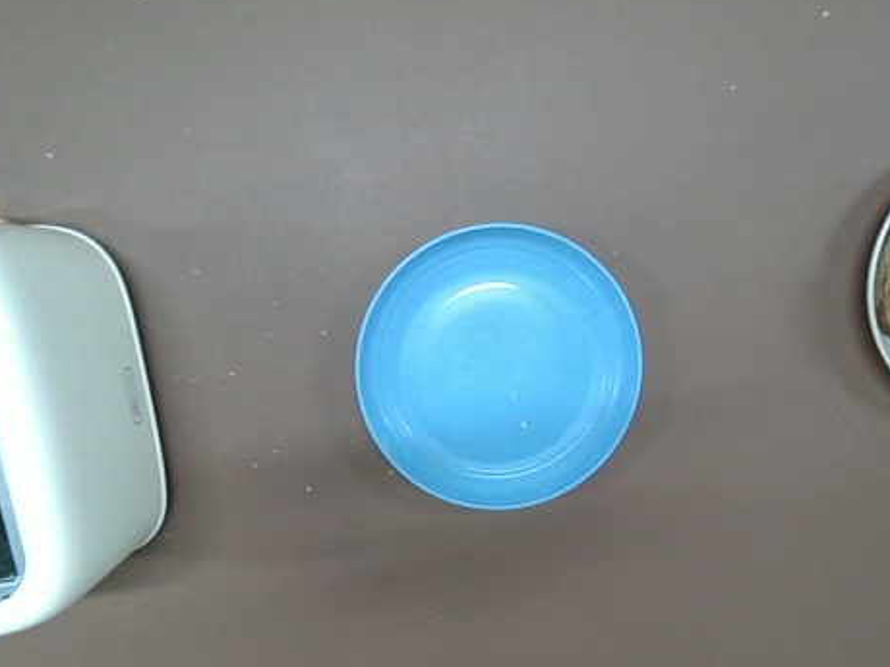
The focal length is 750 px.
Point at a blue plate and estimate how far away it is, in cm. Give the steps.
Location: (502, 341)
Endpoints: (356, 367), (641, 367)
Size in the image = 641 - 356 = 285 px
True size ≈ 19.8 cm
Depth = focal length * true size / size in the image = 750 * 19.8 / 285 = 52.1 cm
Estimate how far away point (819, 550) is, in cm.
58.0
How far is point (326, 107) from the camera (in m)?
0.50
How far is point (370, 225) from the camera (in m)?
0.52
